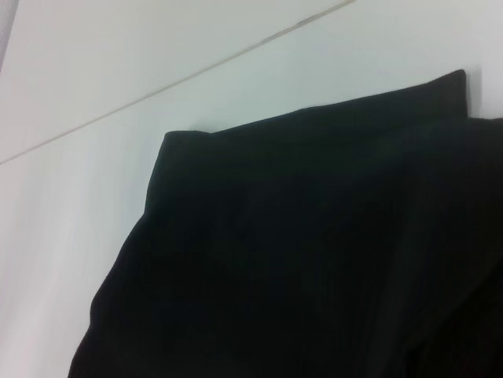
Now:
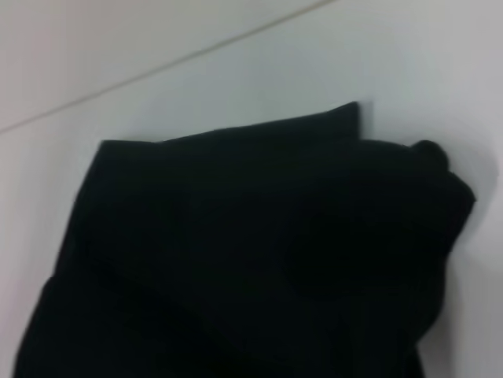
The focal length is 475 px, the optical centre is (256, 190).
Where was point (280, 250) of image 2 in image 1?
[381, 230]
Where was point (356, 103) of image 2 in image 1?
[463, 71]
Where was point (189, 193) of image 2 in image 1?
[277, 174]
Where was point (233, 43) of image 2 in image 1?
[317, 21]
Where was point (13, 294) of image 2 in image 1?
[97, 281]
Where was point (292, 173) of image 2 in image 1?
[393, 148]
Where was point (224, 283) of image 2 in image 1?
[318, 267]
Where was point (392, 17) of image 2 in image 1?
out of view
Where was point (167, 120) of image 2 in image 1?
[248, 104]
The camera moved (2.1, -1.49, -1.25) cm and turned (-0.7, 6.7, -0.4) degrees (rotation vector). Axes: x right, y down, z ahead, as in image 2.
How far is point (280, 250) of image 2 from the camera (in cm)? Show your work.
In image 1: (381, 230)
Lens distortion: small
Without the rotation = (381, 230) rotated by (0.7, -6.7, 0.4) degrees = (323, 224)
Disparity in x = 323 − 280 = 43 px
Pixels from centre = 323 − 256 = 67 px
Depth = (focal length × move right − pixels from centre × move ahead) ÷ disparity = (475 × 2.1 − 67 × (-1.25)) ÷ 43 = (997.5 − (-83.75)) ÷ 43 = 1081.25 ÷ 43 = 25.1 cm
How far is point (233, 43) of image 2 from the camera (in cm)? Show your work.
In image 1: (317, 21)
Lens distortion: small
Without the rotation = (317, 21) rotated by (0.7, -6.7, 0.4) degrees = (262, 16)
Disparity in x = 262 − 233 = 29 px
Pixels from centre = 262 − 256 = 6 px
Depth = (focal length × move right − pixels from centre × move ahead) ÷ disparity = (475 × 2.1 − 6 × (-1.25)) ÷ 29 = (997.5 − (-7.5)) ÷ 29 = 1005 ÷ 29 = 34.7 cm
